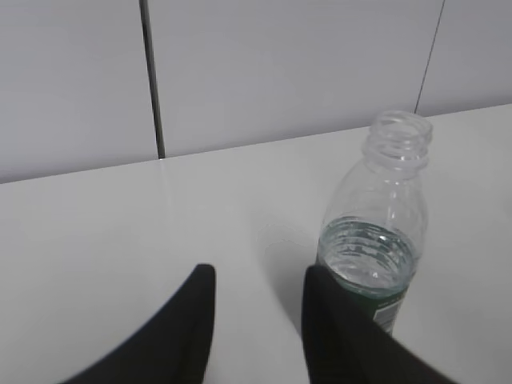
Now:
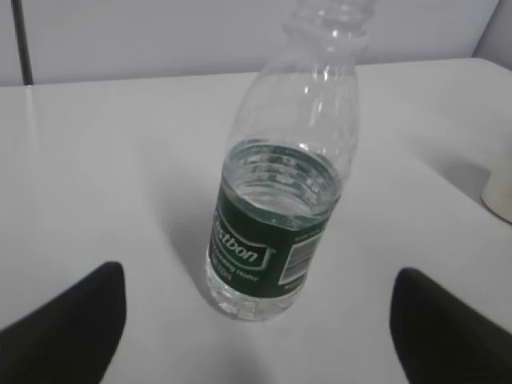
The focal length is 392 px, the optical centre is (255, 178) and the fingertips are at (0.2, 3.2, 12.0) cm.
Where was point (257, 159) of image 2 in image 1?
[345, 234]
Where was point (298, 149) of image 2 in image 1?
[379, 225]
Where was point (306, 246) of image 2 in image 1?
[389, 311]
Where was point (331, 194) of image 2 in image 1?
[409, 267]
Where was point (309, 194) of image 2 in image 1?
[391, 263]
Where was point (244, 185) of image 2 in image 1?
[335, 255]
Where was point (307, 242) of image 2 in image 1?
[389, 307]
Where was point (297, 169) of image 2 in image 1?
[379, 242]
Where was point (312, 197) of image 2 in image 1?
[393, 266]
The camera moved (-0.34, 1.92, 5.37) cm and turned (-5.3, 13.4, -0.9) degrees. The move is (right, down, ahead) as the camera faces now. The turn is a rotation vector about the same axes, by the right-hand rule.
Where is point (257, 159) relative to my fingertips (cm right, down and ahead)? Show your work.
Same point in image 1: (345, 234)
Lens distortion: small
Without the rotation = (345, 234) rotated by (5.3, -13.4, 0.9) degrees = (251, 197)
Disparity in y = 197 − 159 = 38 px
Pixels from centre = 197 − 178 = 19 px
Depth = (focal length × move down − pixels from centre × move ahead) ÷ disparity = (392 × 1.92 − 19 × 5.37) ÷ 38 = (752.64 − 102.03) ÷ 38 = 650.61 ÷ 38 = 17.1 cm
Right of the camera = (x − centre x) × depth ÷ focal length = (257 − 255) × 17.1 ÷ 392 = 0.1 cm
Down from the camera = (y − centre y) × depth ÷ focal length = (159 − 178) × 17.1 ÷ 392 = -0.8 cm
From the fingertips = (right, down, depth) − fingertips = (0.1, -0.8, 17.1) − (0.2, 3.2, 12.0) = (-0.1, -4.0, 5.1) cm
Would closing now pinch that exact spot? no
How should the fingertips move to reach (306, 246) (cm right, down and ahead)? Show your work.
Same point in image 1: (389, 311)
Lens distortion: small, but the shift is too small to rely on once the turn is undone
Estimated depth ≈ 18.4 cm
Right of the camera = (x − centre x) × depth ÷ focal length = (306 − 255) × 18.4 ÷ 392 = 2.4 cm
Down from the camera = (y − centre y) × depth ÷ focal length = (246 − 178) × 18.4 ÷ 392 = 3.2 cm
From the fingertips = (right, down, depth) − fingertips = (2.4, 3.2, 18.4) − (0.2, 3.2, 12.0) = (2.2, 0.0, 6.4) cm
Would closing now pinch that exact spot? no
